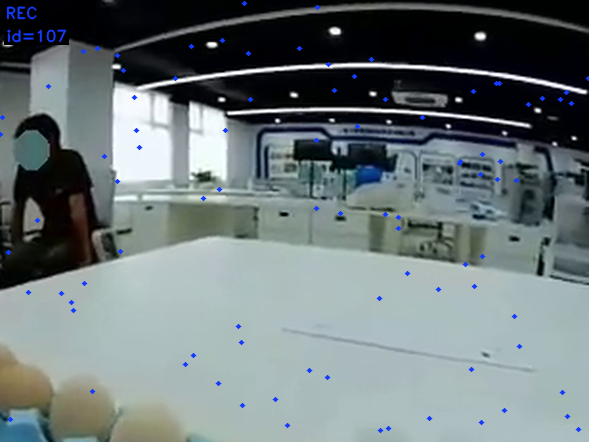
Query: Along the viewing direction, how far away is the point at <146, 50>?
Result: Roughly 4.77 metres.
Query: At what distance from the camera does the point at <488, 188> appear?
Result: Somewhere near 5.81 metres.
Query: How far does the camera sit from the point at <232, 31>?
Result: Approximately 4.50 metres.
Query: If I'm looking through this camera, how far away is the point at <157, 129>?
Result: 5.91 metres.
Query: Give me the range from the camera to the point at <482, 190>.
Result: Maybe 5.84 metres.
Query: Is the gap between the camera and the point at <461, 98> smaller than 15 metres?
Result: yes
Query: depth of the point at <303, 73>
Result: About 5.82 metres from the camera.
